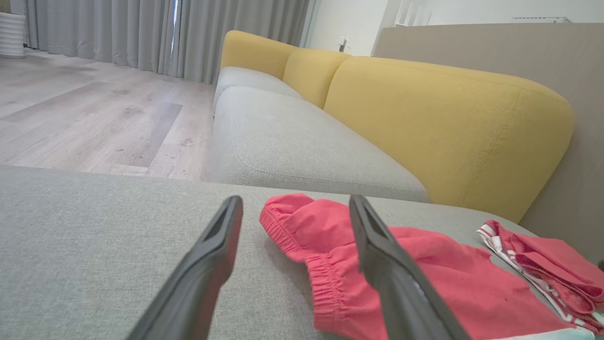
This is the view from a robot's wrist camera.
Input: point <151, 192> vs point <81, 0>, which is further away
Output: Point <81, 0>
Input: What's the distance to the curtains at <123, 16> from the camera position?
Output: 283.4 centimeters
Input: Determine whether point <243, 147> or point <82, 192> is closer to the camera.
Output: Point <82, 192>
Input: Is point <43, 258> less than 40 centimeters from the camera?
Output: Yes
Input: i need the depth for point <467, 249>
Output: 31.4 centimeters
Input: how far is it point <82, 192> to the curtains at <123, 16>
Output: 347.6 centimeters
